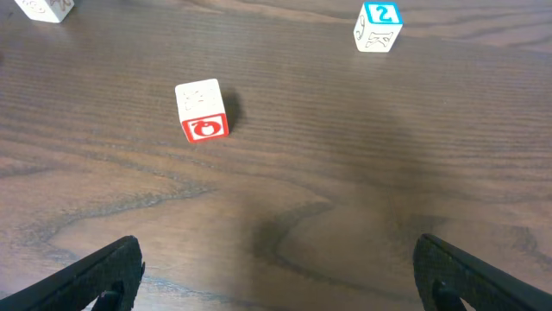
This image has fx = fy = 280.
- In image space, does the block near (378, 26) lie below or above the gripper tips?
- In the picture, the block near (378, 26) is above the gripper tips.
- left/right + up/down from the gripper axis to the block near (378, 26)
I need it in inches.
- The gripper should go 3 in to the right and 3 in up.
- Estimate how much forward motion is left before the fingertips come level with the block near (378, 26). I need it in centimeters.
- About 18 cm, forward only.
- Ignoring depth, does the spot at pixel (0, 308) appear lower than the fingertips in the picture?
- Yes.
